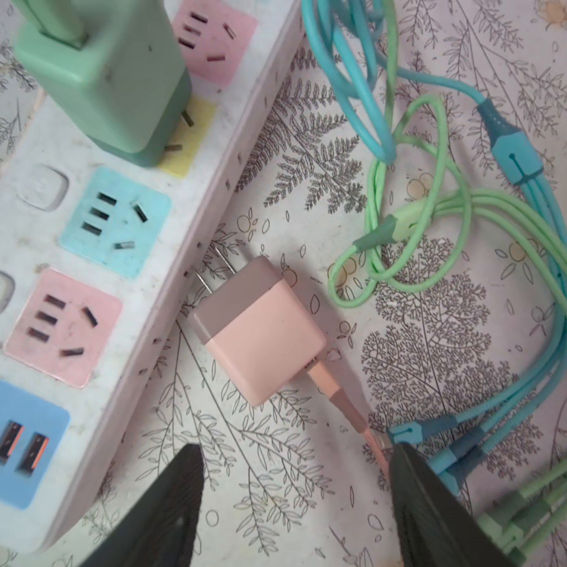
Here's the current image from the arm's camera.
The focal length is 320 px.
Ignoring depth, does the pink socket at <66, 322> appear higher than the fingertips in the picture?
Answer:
yes
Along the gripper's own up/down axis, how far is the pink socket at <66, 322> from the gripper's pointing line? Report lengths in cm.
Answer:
1.9 centimeters up
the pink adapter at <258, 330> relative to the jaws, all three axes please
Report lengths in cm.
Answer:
1.3 centimeters left, then 1.2 centimeters up, then 4.6 centimeters forward
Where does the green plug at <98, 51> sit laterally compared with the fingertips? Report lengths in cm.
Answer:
5.1 centimeters left
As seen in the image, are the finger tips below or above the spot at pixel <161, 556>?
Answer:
above
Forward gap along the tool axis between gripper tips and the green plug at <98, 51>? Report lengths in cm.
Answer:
4.2 centimeters
